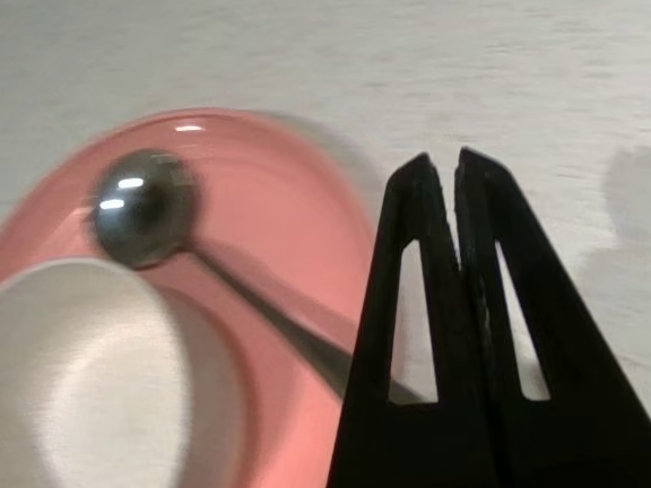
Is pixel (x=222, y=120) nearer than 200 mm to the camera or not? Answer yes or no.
no
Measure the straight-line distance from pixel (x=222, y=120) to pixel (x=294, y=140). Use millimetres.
34
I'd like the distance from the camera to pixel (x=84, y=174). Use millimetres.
327
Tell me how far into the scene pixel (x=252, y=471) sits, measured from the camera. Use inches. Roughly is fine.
10
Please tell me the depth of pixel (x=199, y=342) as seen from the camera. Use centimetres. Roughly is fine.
27
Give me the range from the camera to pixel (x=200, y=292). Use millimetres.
295
